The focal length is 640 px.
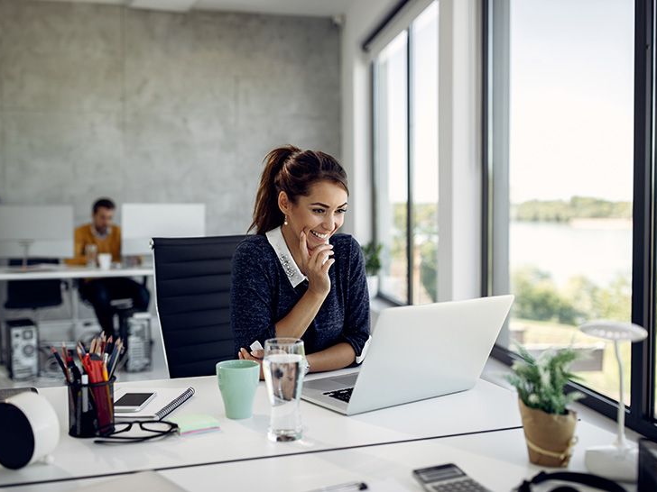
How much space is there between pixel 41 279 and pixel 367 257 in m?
2.45

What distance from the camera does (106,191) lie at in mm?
5668

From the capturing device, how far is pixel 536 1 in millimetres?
2672

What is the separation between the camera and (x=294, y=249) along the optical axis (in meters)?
1.83

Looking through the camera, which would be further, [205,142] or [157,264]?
[205,142]

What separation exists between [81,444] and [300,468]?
0.40 meters

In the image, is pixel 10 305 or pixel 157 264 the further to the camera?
pixel 10 305

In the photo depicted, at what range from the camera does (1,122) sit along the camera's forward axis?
5.45 metres

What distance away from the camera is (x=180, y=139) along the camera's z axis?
5.79 m

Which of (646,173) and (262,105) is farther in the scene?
(262,105)

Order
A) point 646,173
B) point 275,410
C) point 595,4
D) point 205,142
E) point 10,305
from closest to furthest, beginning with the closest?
1. point 275,410
2. point 646,173
3. point 595,4
4. point 10,305
5. point 205,142

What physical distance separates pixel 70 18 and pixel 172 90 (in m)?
1.03

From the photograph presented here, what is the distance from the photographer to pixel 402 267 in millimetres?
4344

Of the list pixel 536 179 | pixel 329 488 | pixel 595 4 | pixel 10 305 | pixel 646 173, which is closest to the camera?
pixel 329 488

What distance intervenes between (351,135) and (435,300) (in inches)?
89.6

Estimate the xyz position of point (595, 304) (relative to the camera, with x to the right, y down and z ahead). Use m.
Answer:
(0.95, 0.21, 2.27)

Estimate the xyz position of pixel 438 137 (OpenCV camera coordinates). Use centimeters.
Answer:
(56, -56, 328)

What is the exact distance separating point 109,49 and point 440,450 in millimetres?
5419

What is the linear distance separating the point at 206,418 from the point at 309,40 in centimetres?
525

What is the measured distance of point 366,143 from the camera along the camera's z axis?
526 cm

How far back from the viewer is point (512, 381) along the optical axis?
104 cm

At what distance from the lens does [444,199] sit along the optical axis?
3.19 m

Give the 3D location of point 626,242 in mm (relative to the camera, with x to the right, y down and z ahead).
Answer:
(963, -10, 2064)
